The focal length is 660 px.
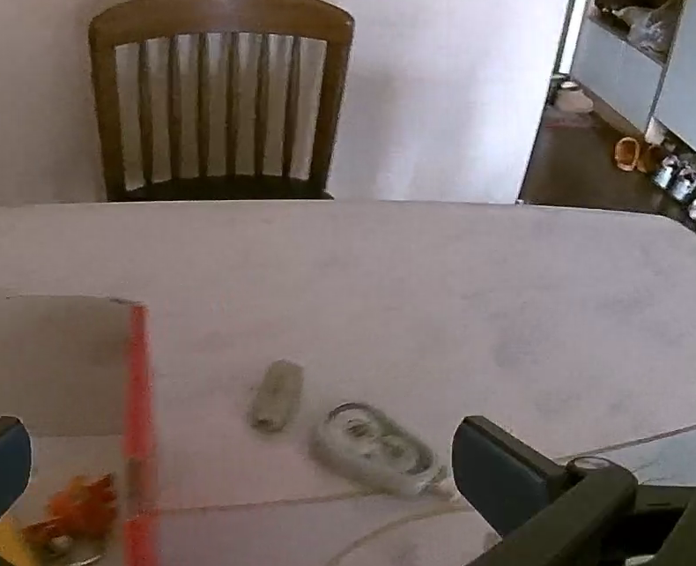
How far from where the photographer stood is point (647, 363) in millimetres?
499

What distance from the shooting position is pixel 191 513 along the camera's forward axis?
345 mm

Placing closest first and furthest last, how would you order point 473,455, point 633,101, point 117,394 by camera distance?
point 473,455
point 117,394
point 633,101

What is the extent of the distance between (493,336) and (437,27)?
91.9 centimetres

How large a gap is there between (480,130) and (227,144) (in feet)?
1.894

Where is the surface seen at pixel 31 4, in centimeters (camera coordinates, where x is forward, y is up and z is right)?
(97.2, 48.5, -53.4)

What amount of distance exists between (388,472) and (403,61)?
104.5 centimetres

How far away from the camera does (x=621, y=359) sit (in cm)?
50.0

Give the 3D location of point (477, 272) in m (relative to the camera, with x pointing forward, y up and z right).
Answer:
(0.555, 0.008, 0.111)

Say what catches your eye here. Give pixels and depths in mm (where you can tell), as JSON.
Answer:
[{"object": "wooden chair", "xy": [219, 93], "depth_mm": 1129}, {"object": "white coiled cable", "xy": [373, 450]}, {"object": "table", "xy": [426, 286], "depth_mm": 531}]

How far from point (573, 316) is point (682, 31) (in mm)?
2343

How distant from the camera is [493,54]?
4.294ft

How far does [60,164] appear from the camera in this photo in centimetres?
118.1

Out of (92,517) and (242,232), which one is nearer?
(92,517)

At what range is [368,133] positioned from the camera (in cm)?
134.9

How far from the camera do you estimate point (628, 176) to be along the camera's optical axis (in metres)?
2.509

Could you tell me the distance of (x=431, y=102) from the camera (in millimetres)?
1343

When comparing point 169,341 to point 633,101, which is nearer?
point 169,341
